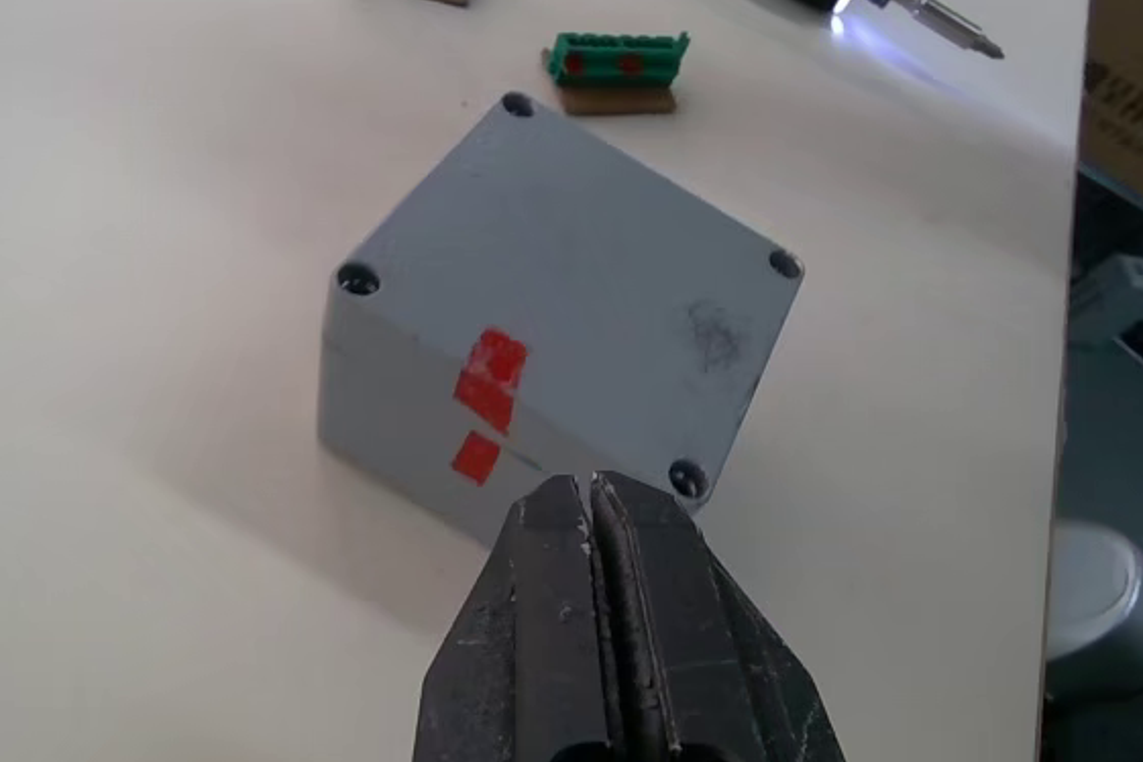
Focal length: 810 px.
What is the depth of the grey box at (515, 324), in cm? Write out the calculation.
True span: about 7.6 cm
Edges: (370, 237), (726, 451)
Span in pixels = sqrt((726 - 370)^2 + (451 - 237)^2) = 415 px
Distance from the camera = focal length * true span / span in pixels = 810 * 7.6 / 415 = 14.8 cm
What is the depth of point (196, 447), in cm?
17.6
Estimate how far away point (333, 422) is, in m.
0.17
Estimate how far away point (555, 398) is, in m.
0.14
